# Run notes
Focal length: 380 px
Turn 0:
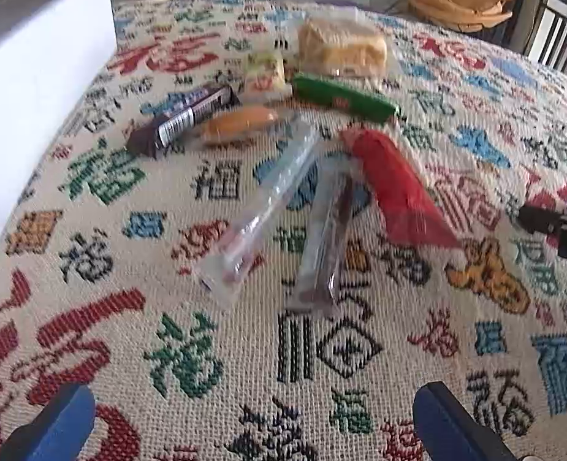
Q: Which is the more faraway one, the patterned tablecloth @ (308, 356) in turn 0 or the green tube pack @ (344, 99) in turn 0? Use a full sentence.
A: Of the two, the patterned tablecloth @ (308, 356) in turn 0 and the green tube pack @ (344, 99) in turn 0, the farther is the green tube pack.
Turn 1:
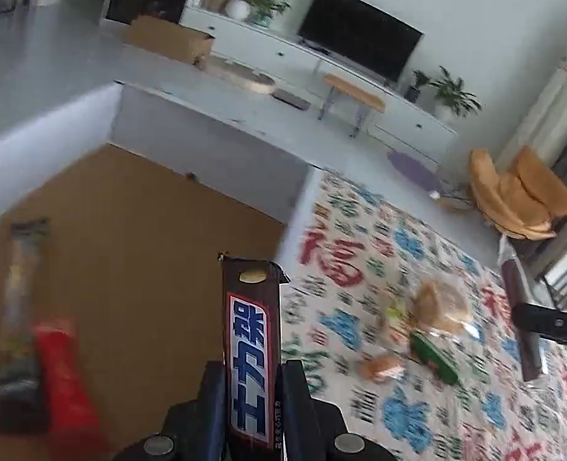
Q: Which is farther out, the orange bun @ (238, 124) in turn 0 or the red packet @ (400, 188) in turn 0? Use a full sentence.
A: Between the orange bun @ (238, 124) in turn 0 and the red packet @ (400, 188) in turn 0, the object deeper in the scene is the orange bun.
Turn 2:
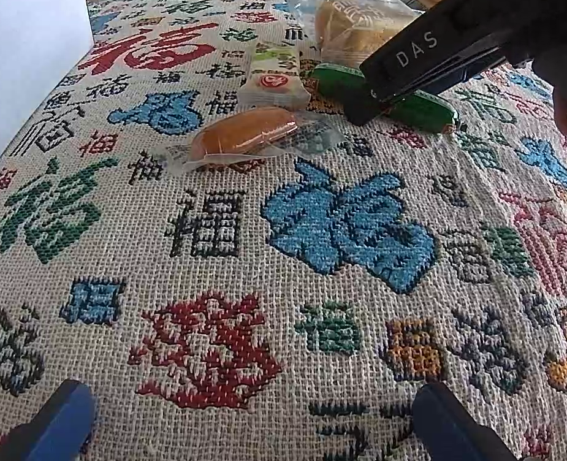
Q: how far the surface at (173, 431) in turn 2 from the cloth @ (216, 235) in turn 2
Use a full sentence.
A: Measured point to point, the surface at (173, 431) in turn 2 and the cloth @ (216, 235) in turn 2 are 7.7cm apart.
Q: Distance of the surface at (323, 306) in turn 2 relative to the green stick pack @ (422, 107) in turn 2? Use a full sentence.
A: The real-world distance between the green stick pack @ (422, 107) in turn 2 and the surface at (323, 306) in turn 2 is approximately 14.3cm.
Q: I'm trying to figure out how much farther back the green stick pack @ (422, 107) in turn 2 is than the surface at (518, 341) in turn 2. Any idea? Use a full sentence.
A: How much farther the green stick pack @ (422, 107) in turn 2 is than the surface at (518, 341) in turn 2 from the camera: 8.4cm.
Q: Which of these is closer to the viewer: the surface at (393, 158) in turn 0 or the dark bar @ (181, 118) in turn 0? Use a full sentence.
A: Looking at the surface at (393, 158) in turn 0 and the dark bar @ (181, 118) in turn 0, the camera sits closer to the surface at (393, 158) in turn 0.
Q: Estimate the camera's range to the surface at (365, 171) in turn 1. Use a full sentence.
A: The distance between the lens and the surface at (365, 171) in turn 1 is 224.0cm.
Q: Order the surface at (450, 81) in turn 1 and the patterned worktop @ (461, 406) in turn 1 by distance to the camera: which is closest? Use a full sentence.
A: Of the surface at (450, 81) in turn 1 and the patterned worktop @ (461, 406) in turn 1, the lower depth value goes to the patterned worktop @ (461, 406) in turn 1.
